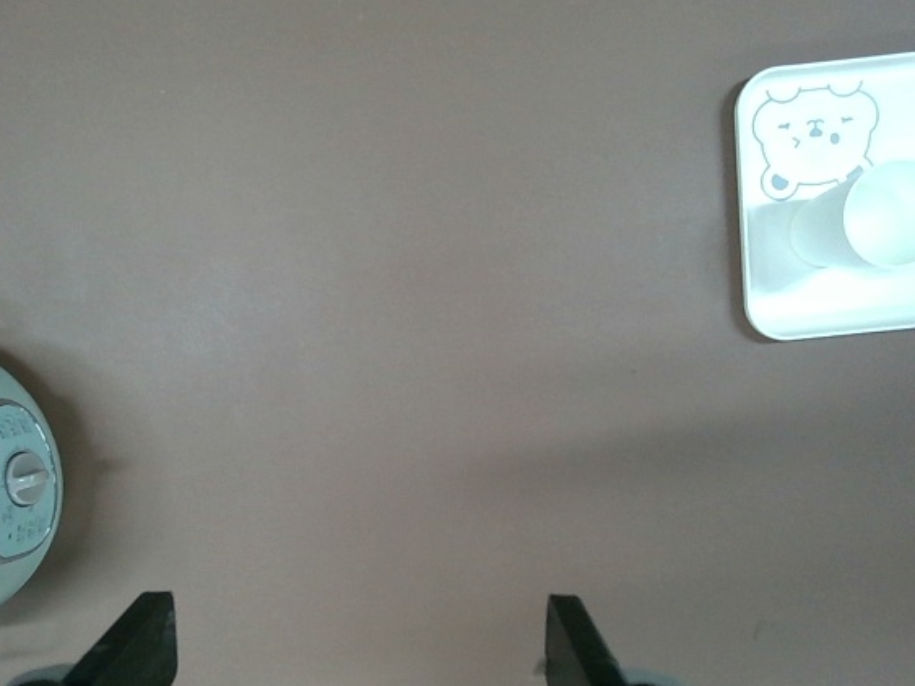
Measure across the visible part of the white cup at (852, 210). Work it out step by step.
Actual size ≈ 6.2 cm
Opposite edges: (852, 178), (852, 265)
Size in the image = 265 - 178 = 87 px
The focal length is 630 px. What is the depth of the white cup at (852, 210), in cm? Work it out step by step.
Distance from the camera = focal length × actual size / size in the image = 630 × 6.2 / 87 = 44.9 cm
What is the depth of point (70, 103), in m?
0.53
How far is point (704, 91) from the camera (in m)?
0.52
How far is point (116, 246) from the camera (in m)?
0.54
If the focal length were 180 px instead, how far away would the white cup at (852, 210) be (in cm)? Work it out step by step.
Distance from the camera = focal length × actual size / size in the image = 180 × 6.2 / 87 = 12.8 cm
